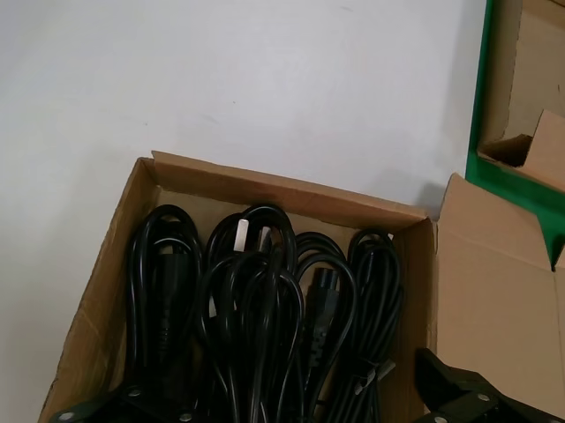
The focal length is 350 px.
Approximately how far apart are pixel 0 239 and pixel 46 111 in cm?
9.1

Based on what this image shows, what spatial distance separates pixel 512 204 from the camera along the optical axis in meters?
0.290

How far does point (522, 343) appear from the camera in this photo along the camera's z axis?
26.9 cm

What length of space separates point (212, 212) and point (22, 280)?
12.3 centimetres

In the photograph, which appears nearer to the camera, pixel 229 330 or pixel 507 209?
pixel 229 330

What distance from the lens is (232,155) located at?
0.261 metres

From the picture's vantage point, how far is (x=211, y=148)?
25.8 centimetres

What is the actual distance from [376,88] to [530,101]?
17.7 centimetres

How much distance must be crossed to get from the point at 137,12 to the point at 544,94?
400 mm

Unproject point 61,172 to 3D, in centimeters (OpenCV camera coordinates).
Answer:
(-15.0, -2.8, 23.1)

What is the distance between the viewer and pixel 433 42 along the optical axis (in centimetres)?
33.2

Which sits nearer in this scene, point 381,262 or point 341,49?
point 381,262

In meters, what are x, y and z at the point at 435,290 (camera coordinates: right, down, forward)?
(0.096, 0.049, 0.219)

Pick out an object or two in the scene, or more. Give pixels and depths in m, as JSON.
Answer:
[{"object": "plain-lidded box", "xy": [291, 196], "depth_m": 0.221}]

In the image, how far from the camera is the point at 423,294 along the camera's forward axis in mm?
222

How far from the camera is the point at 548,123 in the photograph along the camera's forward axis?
0.266 metres

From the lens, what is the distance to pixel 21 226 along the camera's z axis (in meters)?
0.218
